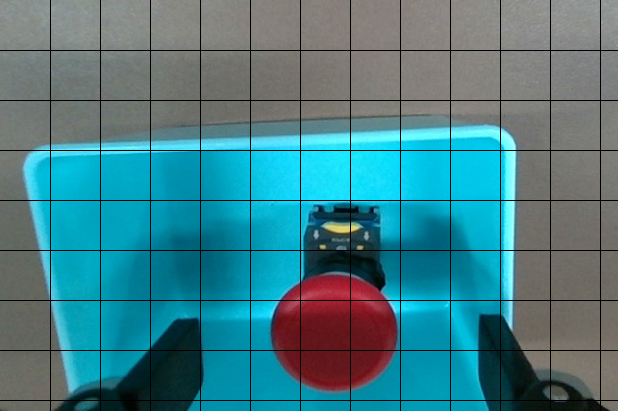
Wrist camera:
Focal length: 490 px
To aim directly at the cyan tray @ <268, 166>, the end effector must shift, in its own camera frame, up.
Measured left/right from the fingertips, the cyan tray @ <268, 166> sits 3.4 cm left.
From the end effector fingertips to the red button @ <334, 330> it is 2.5 cm.
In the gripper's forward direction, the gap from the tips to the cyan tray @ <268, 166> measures 5.0 cm.
